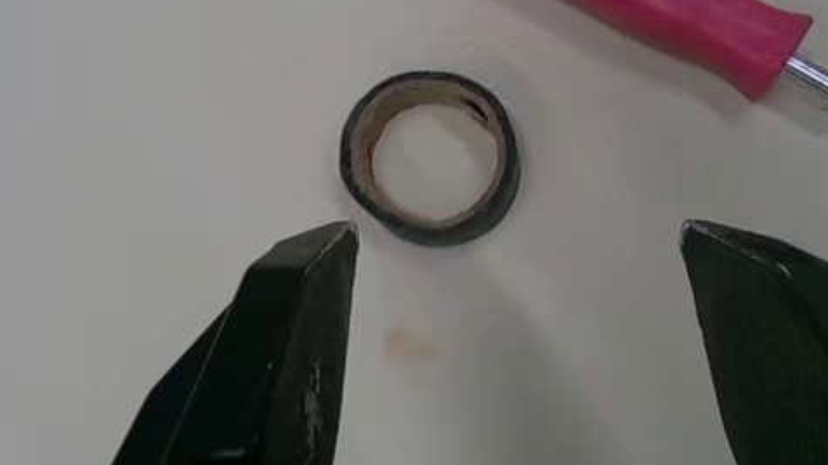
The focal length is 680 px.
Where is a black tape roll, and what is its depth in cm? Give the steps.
Pixel: (412, 89)
Edge pixels: (341, 158), (519, 158)
Apparent span = 519 - 341 = 178 px
Real span ≈ 4.3 cm
Depth = focal length × real span / apparent span = 680 × 4.3 / 178 = 16.4 cm
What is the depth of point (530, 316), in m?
0.15
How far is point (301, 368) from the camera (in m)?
0.07
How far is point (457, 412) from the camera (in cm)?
15.0
